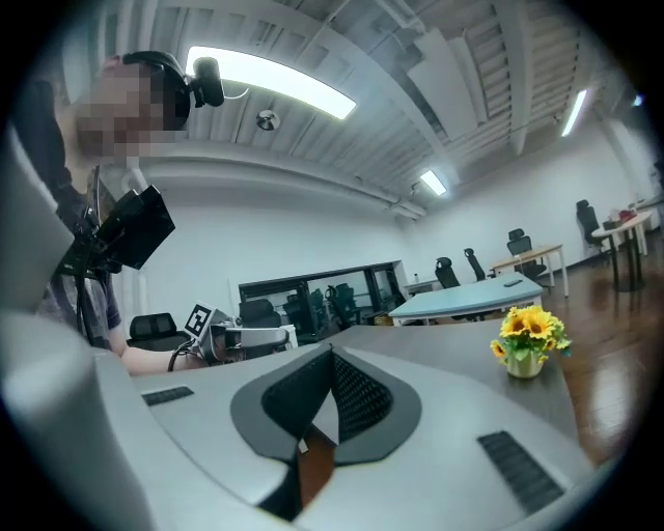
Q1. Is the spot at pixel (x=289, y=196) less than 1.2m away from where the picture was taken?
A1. No.

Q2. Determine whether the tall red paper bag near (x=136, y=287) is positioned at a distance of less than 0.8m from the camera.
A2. The camera can't see the tall red paper bag from here.

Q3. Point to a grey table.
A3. (x=447, y=354)

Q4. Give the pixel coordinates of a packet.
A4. I don't see any packet in this image.

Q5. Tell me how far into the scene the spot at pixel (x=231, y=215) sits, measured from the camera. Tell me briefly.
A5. I'd say 1.64m.

